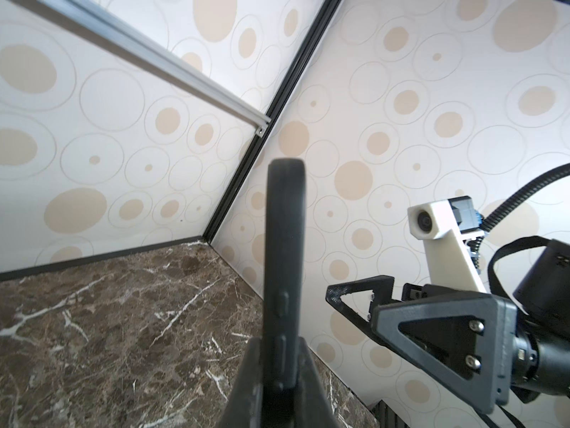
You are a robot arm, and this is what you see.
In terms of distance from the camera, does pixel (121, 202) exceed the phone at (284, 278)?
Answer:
yes
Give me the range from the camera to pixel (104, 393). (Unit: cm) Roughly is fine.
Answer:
34 cm
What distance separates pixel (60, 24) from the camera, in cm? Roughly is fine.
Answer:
30 cm
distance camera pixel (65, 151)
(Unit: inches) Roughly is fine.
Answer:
15 in
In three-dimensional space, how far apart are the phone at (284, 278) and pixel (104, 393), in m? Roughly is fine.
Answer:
0.45 m
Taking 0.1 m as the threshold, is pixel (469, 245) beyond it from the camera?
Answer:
yes
